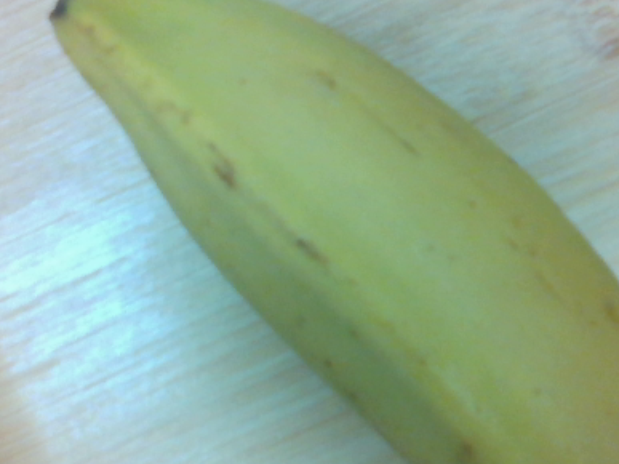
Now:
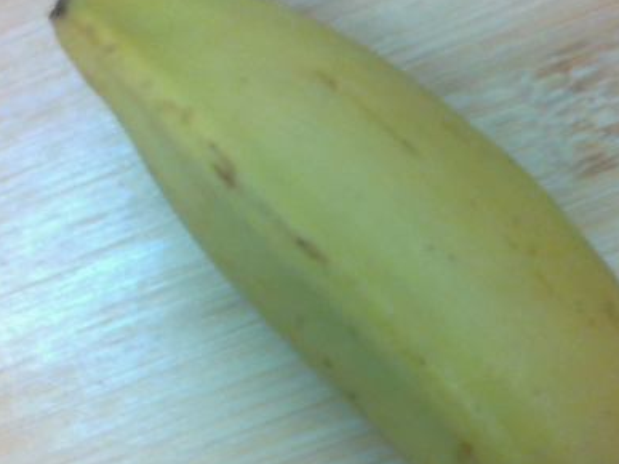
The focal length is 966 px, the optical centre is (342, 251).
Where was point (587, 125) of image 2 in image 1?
[608, 12]
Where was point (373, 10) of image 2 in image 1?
out of view
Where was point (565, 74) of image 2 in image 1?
out of view
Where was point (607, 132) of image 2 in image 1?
out of view
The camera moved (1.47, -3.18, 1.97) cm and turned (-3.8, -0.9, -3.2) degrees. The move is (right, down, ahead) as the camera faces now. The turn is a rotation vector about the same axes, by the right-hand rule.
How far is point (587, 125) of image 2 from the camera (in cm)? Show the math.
Same point in image 1: (608, 12)
Lens distortion: small
Without the rotation = (608, 12) rotated by (3.8, 0.9, 3.2) degrees = (645, -42)
Disparity in y = -42 − 125 = -167 px
Pixels from centre = -42 − 251 = -293 px
Depth = (focal length × move down − pixels from centre × move ahead) / disparity = (966 × (-3.18) − (-293) × 1.97) / (-167) = (-3071.88 − (-577.21)) / (-167) = -2494.67 / (-167) = 14.9 cm
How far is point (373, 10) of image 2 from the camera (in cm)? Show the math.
Same point in image 1: out of view, so can't triangulate
Depth ≈ 15.0 cm
